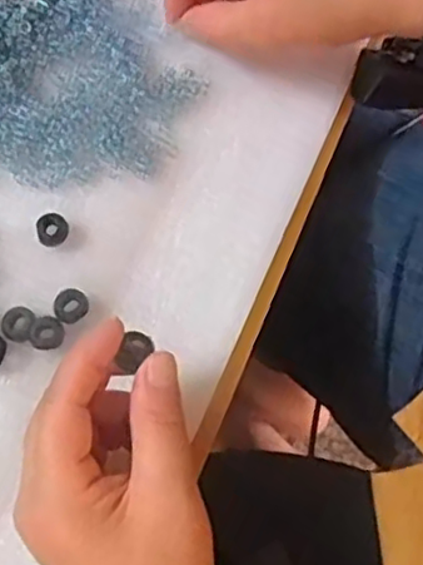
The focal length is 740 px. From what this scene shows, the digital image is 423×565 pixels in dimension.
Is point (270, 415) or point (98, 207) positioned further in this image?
point (270, 415)

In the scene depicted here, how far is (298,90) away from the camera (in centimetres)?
42.4

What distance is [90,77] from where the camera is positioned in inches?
16.19

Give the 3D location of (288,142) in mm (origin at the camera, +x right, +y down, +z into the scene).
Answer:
(43, -79, 418)

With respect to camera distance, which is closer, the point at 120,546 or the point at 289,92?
the point at 120,546

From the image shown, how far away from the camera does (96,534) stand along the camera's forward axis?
29.0cm

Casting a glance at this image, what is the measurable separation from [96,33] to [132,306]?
161 mm

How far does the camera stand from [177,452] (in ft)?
1.02

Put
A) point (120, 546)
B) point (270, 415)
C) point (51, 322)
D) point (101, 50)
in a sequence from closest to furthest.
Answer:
point (120, 546) < point (51, 322) < point (101, 50) < point (270, 415)

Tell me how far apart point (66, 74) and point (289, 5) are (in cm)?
12.9

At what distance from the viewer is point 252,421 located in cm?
77.4

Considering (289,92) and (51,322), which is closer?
(51,322)

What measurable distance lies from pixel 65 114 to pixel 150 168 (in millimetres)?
57

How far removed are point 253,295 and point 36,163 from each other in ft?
0.46

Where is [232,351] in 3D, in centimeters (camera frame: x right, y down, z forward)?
(1.0, 3.5, 38.9)

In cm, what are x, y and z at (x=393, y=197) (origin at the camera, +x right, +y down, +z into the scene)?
(10.7, -5.1, 45.1)

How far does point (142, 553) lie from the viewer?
0.952 ft

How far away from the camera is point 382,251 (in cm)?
45.8

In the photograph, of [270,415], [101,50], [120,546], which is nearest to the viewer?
[120,546]

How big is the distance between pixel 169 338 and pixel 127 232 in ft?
0.20

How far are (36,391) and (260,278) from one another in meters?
0.13

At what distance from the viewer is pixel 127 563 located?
0.29 meters

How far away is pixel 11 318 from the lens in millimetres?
373
